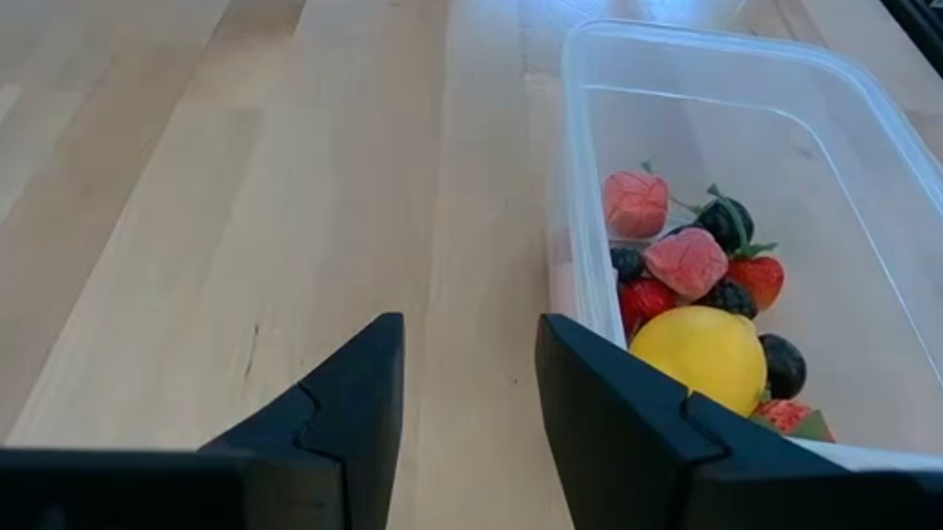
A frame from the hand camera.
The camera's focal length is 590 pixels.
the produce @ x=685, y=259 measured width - 27 mm.
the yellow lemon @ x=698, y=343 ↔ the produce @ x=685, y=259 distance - 42 mm.
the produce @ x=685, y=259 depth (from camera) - 247 mm.
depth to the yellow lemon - 219 mm.
